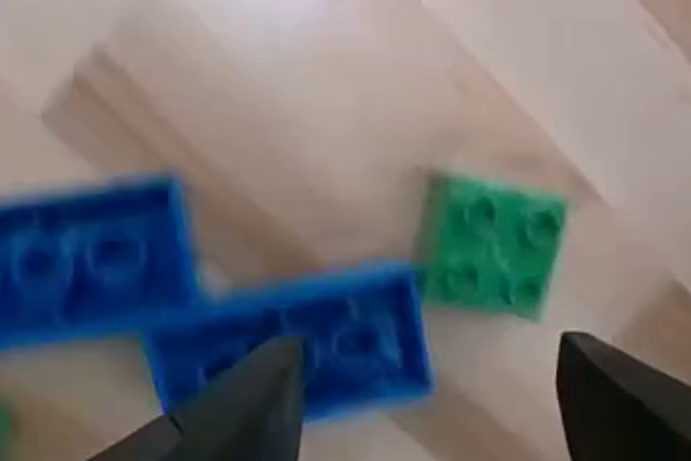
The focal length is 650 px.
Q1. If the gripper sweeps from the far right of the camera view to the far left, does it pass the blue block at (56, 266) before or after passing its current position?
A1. After

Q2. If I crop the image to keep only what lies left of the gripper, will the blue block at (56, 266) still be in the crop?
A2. Yes

